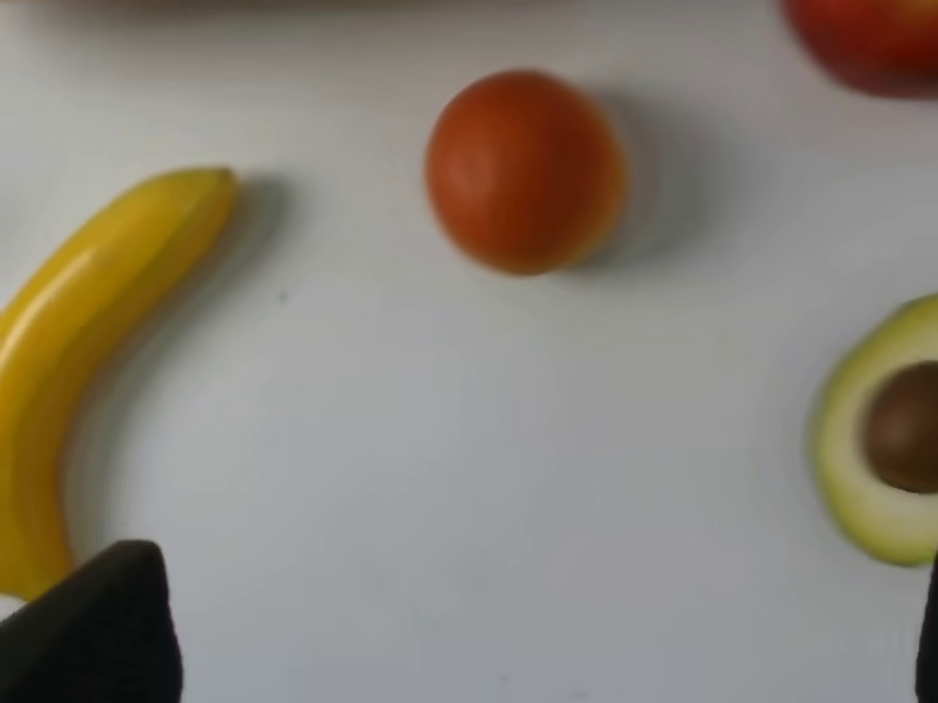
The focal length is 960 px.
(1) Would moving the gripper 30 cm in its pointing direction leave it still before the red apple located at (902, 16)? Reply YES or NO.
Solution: NO
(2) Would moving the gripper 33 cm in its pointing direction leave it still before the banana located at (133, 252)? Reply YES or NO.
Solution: NO
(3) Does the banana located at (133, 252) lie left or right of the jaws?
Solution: Left
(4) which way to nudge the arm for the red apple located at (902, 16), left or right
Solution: Right
